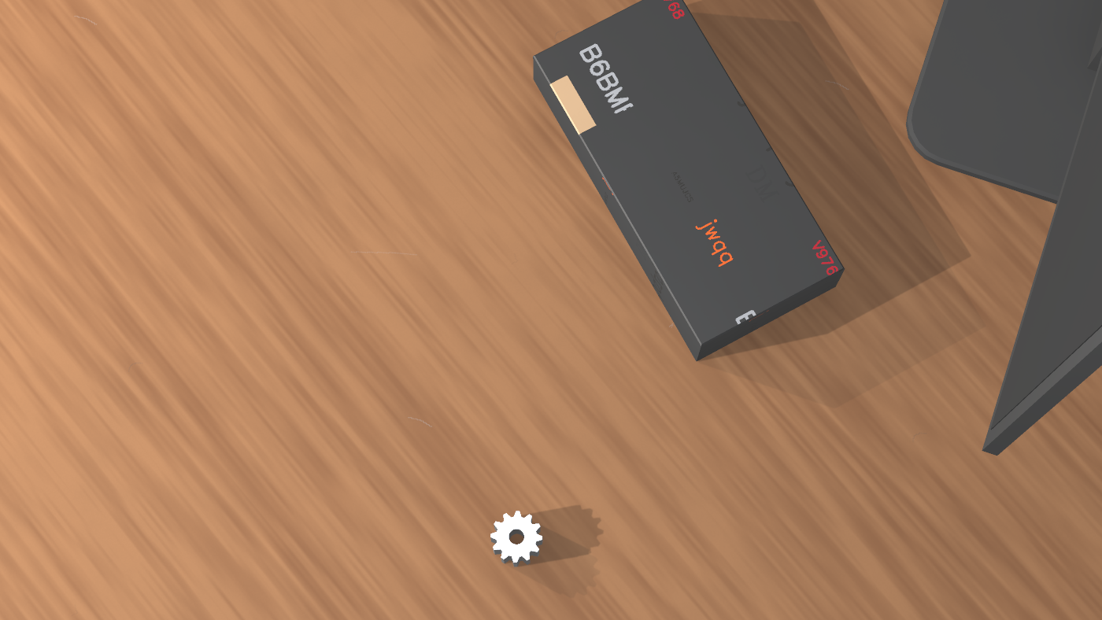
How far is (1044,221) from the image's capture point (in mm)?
1230

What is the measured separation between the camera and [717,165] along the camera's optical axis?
3.921ft

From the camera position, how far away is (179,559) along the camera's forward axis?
46.51 inches

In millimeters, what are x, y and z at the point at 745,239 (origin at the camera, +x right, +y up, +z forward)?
(108, 39, 1185)

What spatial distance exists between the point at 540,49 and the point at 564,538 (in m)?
0.290

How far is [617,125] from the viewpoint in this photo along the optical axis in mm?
1201

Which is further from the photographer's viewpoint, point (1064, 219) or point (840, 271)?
point (840, 271)

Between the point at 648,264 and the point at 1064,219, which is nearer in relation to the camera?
the point at 1064,219

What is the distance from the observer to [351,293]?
1.219 m

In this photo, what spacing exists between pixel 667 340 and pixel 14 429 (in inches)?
14.63

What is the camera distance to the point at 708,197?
119.1 centimetres

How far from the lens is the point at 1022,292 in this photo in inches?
48.00

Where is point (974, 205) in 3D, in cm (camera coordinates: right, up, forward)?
(24.5, 6.0, 123.2)

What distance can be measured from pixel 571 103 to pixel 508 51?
7.2 cm

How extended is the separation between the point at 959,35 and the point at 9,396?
585 mm

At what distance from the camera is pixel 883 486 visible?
119.2 cm
